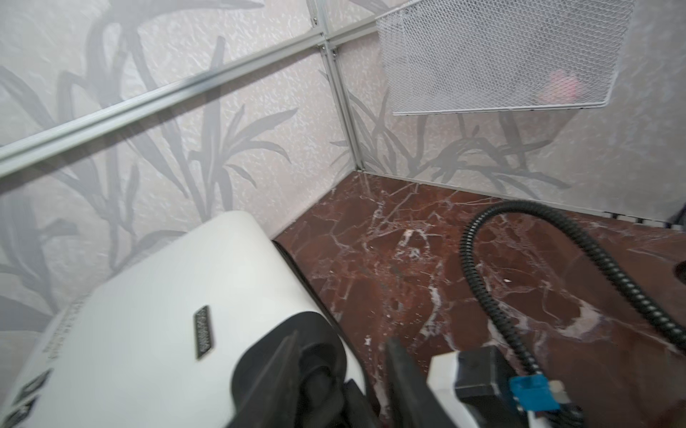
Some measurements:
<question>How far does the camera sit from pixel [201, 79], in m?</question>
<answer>Looking through the camera, pixel [201, 79] is about 0.496m away.</answer>
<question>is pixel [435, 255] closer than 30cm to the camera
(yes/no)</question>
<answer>no</answer>
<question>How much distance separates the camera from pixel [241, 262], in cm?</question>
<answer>Pixel [241, 262] has a depth from the camera of 27.0cm.</answer>
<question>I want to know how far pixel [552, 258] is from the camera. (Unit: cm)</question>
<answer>From where the picture was taken, pixel [552, 258] is about 39.5cm away.</answer>
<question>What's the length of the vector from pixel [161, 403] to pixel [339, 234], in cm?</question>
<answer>The vector from pixel [161, 403] to pixel [339, 234] has a length of 46.1cm.</answer>
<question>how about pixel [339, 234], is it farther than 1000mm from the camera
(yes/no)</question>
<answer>no</answer>
